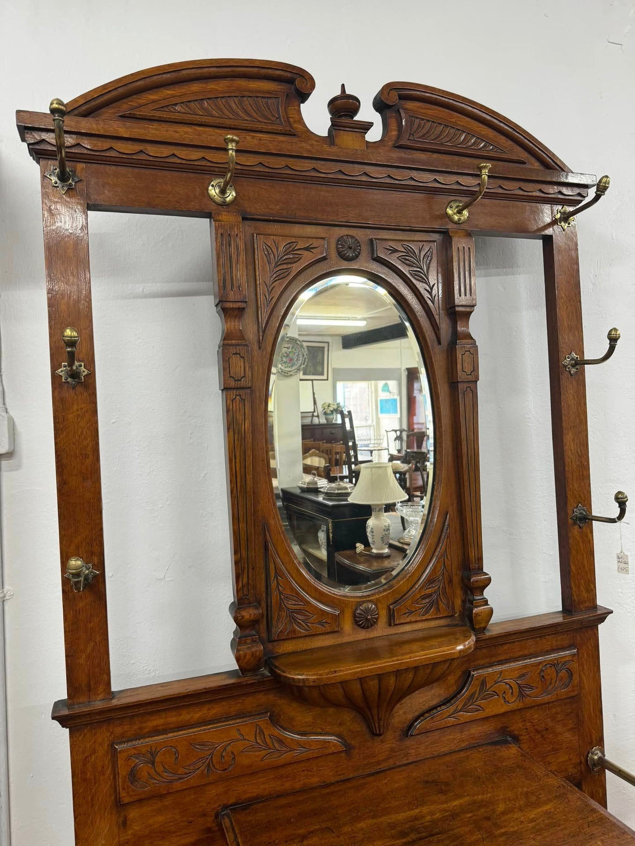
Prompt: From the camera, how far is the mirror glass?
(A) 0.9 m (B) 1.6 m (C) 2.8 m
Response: B

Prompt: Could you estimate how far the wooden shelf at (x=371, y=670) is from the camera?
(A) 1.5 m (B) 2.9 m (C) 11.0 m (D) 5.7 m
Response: A

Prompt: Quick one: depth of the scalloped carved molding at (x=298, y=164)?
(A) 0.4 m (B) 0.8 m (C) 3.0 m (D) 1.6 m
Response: D

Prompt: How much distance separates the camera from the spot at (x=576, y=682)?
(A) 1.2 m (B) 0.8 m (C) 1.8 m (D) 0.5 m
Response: C

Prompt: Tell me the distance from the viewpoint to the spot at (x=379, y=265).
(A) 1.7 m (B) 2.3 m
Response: A

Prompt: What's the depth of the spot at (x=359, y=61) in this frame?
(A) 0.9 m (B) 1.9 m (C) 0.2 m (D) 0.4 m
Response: B

